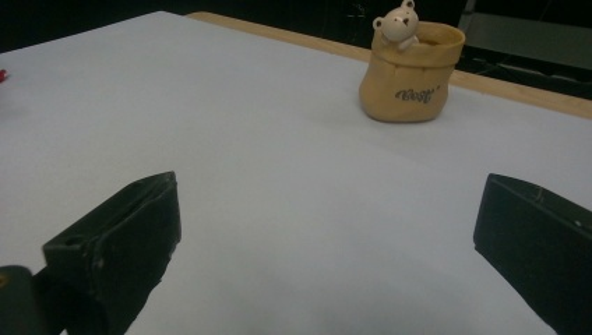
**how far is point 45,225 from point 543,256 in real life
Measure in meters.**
0.27 metres

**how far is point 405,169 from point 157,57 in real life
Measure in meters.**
0.37 metres

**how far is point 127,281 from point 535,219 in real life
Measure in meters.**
0.09 metres

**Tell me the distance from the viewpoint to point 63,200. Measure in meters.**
0.23 metres

